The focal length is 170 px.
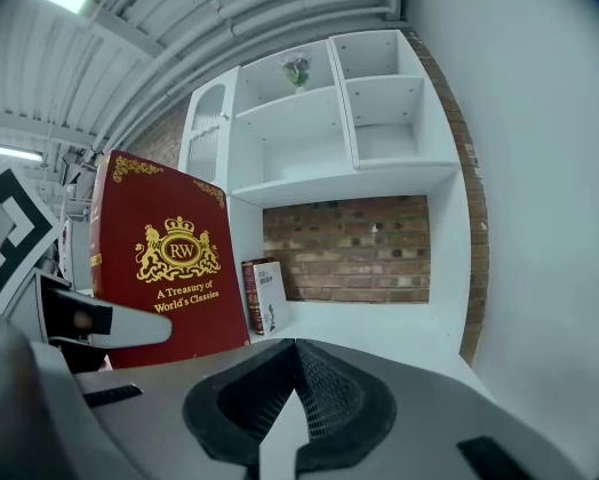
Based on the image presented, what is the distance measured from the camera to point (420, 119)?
1.627 ft

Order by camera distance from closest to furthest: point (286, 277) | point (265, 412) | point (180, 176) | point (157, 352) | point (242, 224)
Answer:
point (265, 412), point (157, 352), point (180, 176), point (242, 224), point (286, 277)

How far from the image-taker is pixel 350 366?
65 mm

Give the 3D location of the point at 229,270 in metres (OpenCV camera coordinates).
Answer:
(-0.102, 0.043, 0.238)

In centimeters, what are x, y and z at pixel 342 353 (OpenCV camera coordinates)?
(2.3, 5.9, 7.8)

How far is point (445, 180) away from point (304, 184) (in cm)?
43.9

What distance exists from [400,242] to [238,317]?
68.8 centimetres

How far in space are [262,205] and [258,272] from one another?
0.308m

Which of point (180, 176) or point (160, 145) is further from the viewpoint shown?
point (160, 145)

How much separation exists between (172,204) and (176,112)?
1.868 metres

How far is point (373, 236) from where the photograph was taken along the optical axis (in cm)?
70.9

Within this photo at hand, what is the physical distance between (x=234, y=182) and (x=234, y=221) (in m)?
0.142

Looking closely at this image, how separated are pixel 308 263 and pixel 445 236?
0.555 m

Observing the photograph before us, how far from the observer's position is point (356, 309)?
0.652 m

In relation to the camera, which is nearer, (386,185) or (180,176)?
(180,176)

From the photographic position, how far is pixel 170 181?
17.1 cm

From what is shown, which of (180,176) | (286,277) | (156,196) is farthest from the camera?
(286,277)

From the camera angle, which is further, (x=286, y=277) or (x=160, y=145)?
(x=160, y=145)

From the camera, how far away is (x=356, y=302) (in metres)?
0.716

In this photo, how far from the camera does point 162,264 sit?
14.7 cm

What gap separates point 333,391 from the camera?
0.201 feet

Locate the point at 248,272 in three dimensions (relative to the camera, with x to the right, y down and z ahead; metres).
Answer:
(-0.179, 0.113, 0.586)

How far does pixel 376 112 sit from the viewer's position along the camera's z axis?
0.568m
